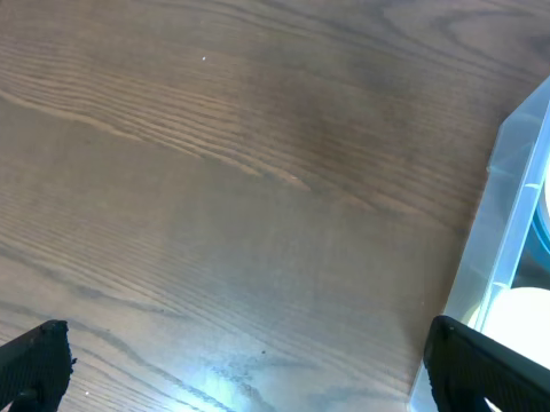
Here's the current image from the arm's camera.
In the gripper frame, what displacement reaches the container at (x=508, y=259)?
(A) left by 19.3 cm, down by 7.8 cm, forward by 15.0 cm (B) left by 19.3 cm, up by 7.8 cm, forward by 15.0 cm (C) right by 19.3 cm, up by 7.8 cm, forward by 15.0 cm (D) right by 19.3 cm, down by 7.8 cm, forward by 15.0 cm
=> D
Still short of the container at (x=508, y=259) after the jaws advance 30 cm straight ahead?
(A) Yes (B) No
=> B
